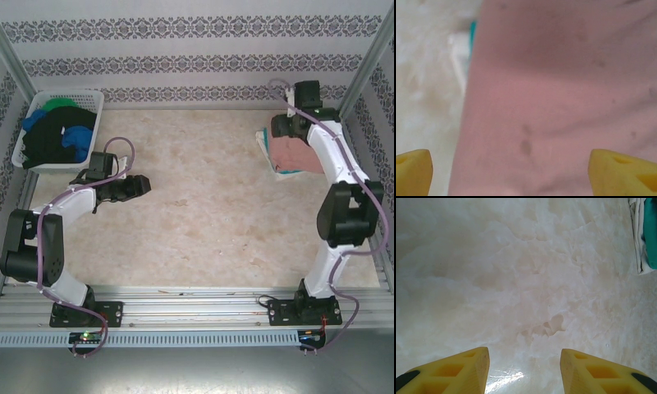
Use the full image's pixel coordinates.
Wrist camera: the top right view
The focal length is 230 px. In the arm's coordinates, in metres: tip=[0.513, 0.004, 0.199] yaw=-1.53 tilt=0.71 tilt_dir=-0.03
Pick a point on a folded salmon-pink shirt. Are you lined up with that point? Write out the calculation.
Folded salmon-pink shirt: at (573, 89)
Where the gripper would land, going straight down: (502, 147)
Gap right in the picture ≈ 0.062 m
Gap up in the picture ≈ 0.049 m
Picture right, in the arm's axes = (cos(yaw), sin(yaw)) = (cos(-1.53), sin(-1.53)) = (0.041, -0.999)
Picture up, in the arm's axes = (-sin(yaw), cos(yaw)) = (0.999, 0.041)
Move = gap right × picture right + gap up × picture up = 0.062 × (0.041, -0.999) + 0.049 × (0.999, 0.041) = (0.051, -0.060) m
Target = tip + move = (0.513, 0.004) + (0.051, -0.060) = (0.564, -0.056) m
Distance to move = √(0.051² + (-0.060)²) = 0.079 m
Lined up (within 0.02 m)? 0.079 ≥ 0.02, so no
